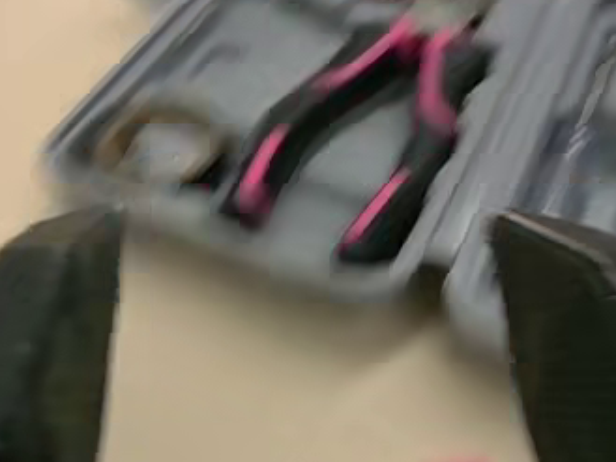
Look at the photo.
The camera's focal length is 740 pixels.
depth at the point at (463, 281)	0.182 metres
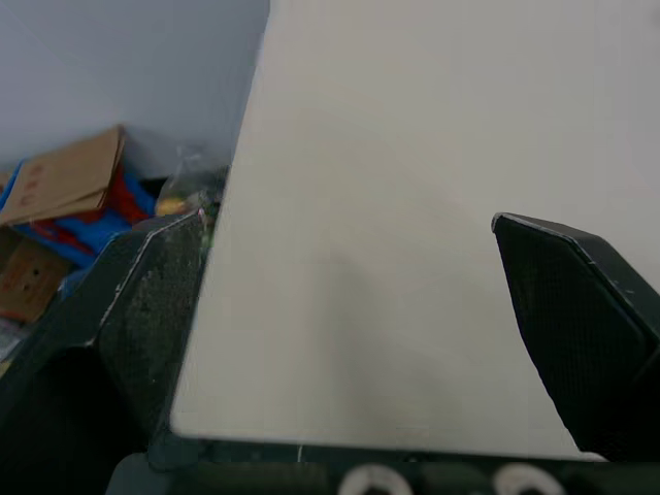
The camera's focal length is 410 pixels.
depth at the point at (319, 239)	0.185 metres
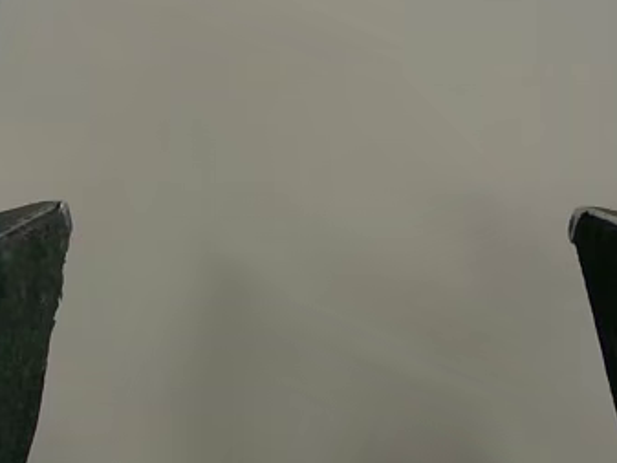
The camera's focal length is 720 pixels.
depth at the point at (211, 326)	0.134 metres
